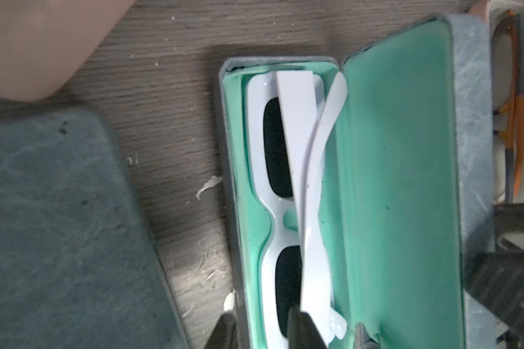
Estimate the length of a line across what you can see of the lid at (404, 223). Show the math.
Real size ≈ 5.8 cm
Opposite edges: (342, 224), (490, 222)
Size in pixels = √((490 − 342)² + (224 − 222)²) = 148 px
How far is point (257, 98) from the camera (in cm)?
11.2
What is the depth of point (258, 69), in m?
0.111
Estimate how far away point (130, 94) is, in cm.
12.2
